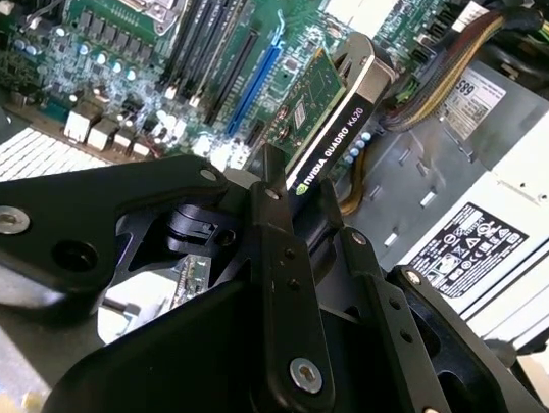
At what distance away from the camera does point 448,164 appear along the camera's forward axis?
10.22 inches

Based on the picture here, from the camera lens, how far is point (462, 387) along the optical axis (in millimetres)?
93

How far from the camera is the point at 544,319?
523mm

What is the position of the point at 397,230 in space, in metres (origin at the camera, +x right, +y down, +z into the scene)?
(0.085, 0.016, 0.279)

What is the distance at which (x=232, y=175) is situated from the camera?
132 millimetres

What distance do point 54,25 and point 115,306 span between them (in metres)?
0.339

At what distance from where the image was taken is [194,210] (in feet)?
0.342

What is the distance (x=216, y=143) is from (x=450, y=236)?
0.219 meters

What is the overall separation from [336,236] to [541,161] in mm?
165

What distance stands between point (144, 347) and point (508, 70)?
29.7 centimetres

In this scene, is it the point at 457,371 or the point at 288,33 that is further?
the point at 288,33

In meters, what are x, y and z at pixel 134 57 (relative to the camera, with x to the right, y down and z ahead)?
(-0.117, -0.124, 0.332)

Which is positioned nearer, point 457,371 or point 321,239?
point 457,371

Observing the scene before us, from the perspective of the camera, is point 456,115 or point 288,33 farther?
point 288,33

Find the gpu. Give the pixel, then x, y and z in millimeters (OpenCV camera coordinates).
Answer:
(333, 124), at (19, -27, 131)

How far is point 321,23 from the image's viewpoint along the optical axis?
1.036 feet

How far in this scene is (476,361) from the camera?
9.2 centimetres

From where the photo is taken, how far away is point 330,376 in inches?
2.66
